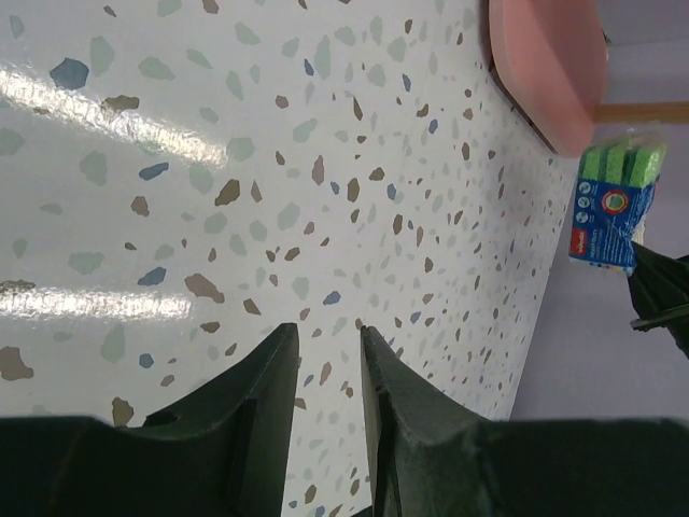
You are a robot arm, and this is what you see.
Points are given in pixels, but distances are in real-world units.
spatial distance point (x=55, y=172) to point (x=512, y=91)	43.4cm
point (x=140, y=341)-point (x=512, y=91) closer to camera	point (x=140, y=341)
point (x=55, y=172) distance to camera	18.8cm
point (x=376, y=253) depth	37.3cm
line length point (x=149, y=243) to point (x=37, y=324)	6.3cm
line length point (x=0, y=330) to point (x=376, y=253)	26.2cm
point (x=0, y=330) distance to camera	18.6cm
